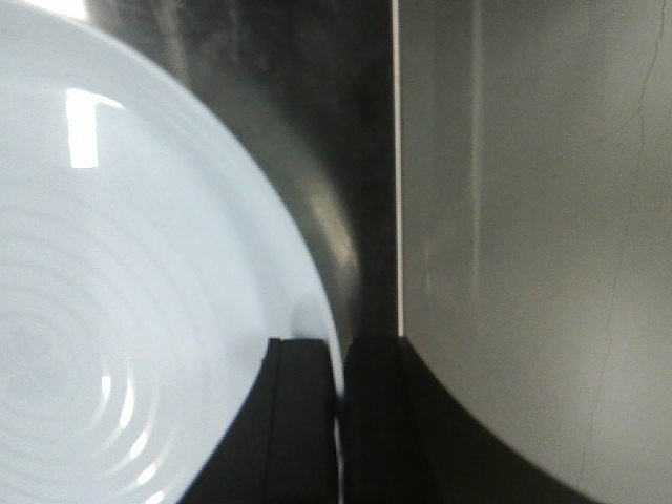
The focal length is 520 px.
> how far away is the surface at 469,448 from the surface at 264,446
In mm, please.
29
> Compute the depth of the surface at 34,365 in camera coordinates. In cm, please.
14.9
